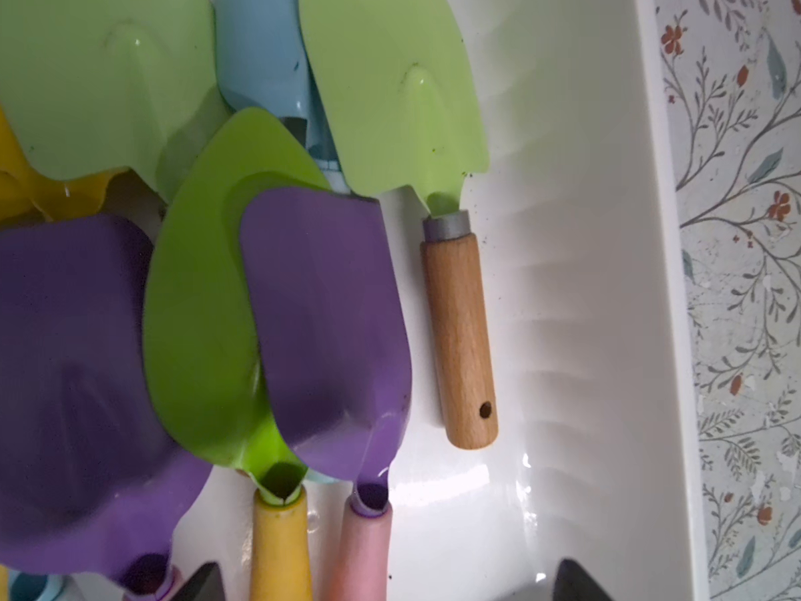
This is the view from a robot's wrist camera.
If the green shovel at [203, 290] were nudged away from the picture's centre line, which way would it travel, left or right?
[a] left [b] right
a

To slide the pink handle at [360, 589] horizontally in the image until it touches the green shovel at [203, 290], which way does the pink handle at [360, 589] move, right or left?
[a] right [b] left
b

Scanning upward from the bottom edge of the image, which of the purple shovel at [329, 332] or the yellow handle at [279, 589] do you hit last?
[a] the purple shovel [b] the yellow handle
a

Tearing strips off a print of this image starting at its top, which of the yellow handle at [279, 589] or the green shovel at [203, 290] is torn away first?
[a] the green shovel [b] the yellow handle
a

